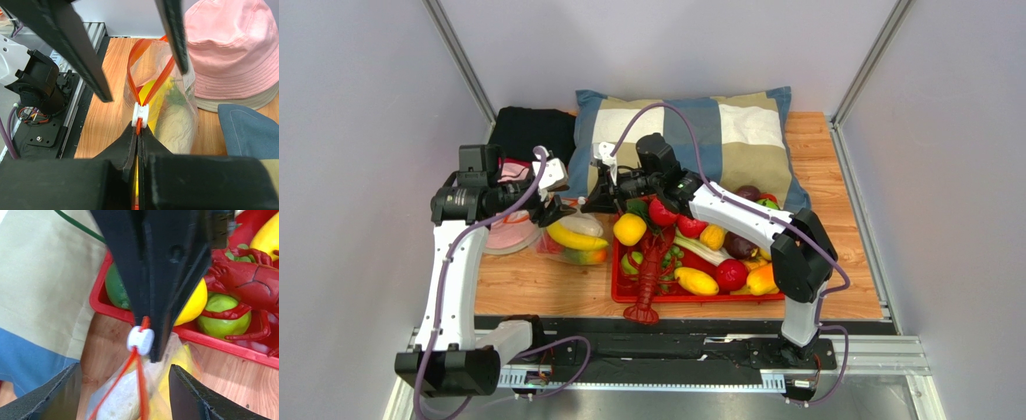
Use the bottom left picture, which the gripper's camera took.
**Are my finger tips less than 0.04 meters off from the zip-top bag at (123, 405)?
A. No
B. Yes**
B. Yes

